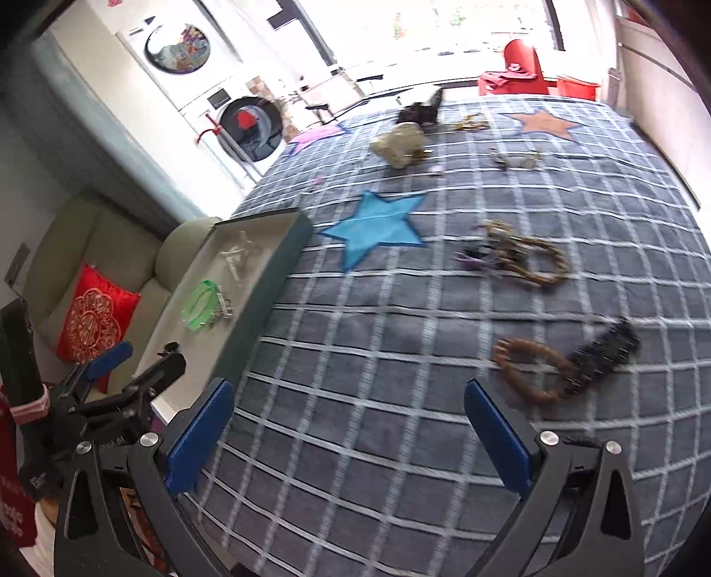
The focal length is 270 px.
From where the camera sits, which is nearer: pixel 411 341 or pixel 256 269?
pixel 411 341

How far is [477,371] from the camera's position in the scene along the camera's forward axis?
169mm

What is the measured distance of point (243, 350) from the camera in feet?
0.838

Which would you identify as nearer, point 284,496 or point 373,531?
point 373,531

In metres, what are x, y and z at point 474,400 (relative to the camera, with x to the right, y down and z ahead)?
(0.050, 0.038, 0.094)

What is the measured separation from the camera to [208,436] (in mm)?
80

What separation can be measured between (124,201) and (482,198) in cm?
126.7

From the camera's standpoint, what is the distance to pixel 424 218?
0.264 meters

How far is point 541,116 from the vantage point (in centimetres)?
28.2

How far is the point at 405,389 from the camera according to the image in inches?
7.27

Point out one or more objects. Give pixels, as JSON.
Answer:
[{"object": "black comb-like clip", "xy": [606, 350]}, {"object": "brown beaded bracelet", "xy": [536, 370]}]

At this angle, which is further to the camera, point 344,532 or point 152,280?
point 152,280

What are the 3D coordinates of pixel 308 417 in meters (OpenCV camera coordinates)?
(-0.032, 0.092, 0.204)

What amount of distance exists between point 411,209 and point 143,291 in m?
0.998

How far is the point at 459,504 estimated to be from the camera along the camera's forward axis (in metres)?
0.127

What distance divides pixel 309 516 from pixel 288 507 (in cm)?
2.1

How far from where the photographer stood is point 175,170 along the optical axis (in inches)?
34.82

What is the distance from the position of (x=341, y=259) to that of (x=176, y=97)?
1.679m
